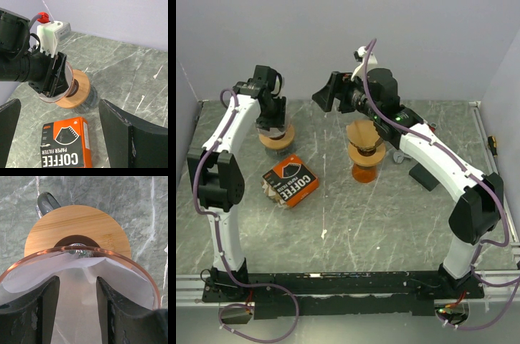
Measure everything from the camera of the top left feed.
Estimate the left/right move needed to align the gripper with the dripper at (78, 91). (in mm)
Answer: 42 millimetres right, roughly.
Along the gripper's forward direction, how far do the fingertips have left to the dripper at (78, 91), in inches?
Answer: Around 6.8 inches forward.
